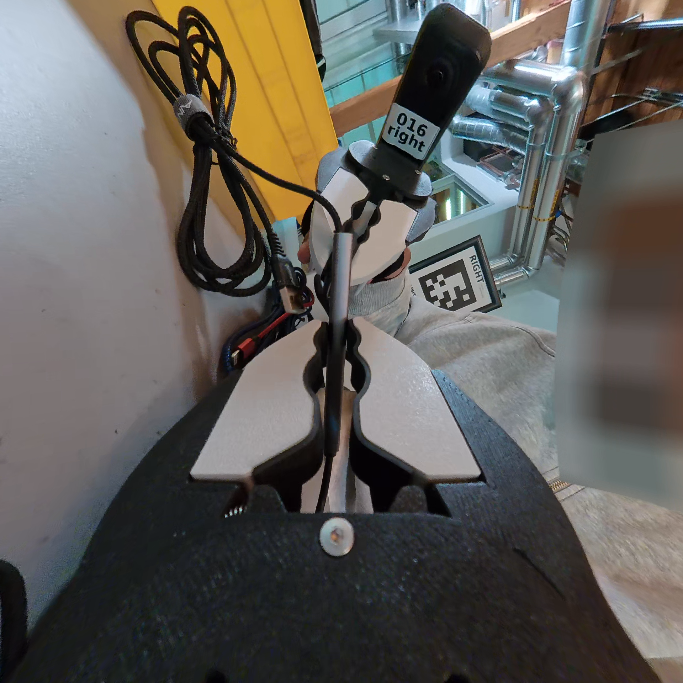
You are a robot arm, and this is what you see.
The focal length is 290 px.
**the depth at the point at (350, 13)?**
181.7 inches

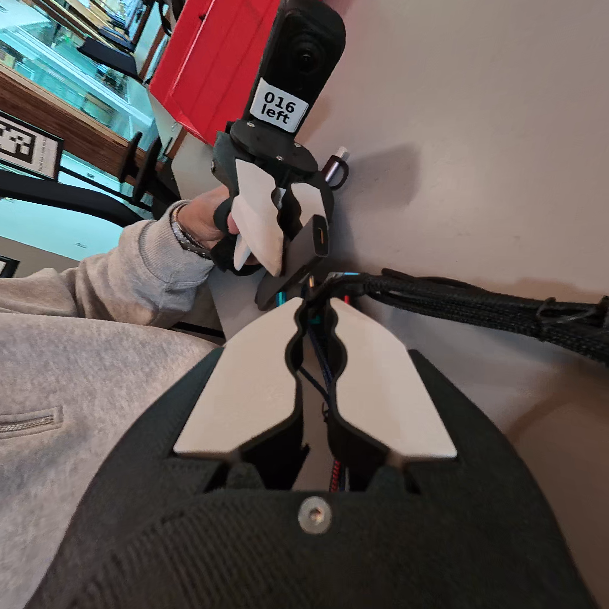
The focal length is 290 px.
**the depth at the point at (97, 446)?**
9.3 inches

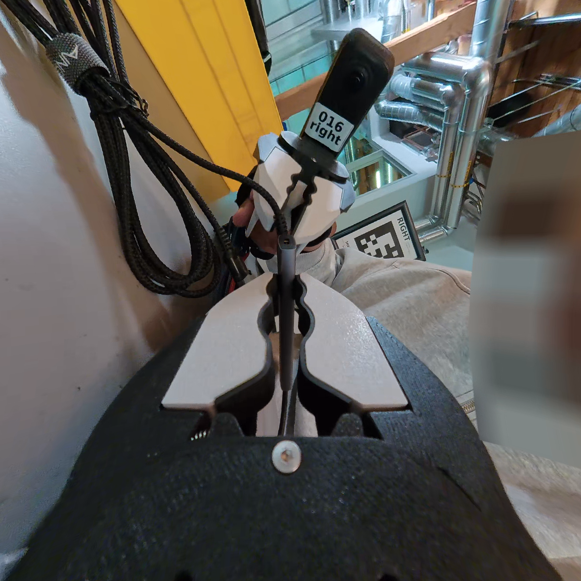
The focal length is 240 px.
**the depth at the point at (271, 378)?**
3.0 inches

